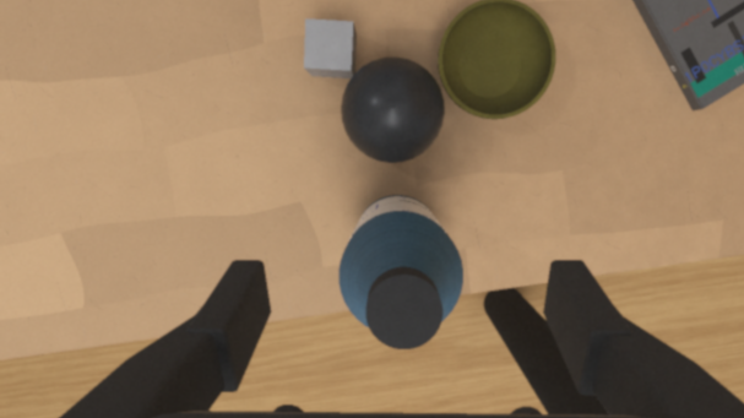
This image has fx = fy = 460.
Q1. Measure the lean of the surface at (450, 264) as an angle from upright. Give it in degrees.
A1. 28

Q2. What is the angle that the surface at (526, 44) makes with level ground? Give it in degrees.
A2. 39

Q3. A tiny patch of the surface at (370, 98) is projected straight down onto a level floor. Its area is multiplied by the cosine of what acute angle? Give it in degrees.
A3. 24

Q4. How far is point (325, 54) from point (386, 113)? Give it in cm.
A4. 7

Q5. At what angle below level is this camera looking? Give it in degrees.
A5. 83

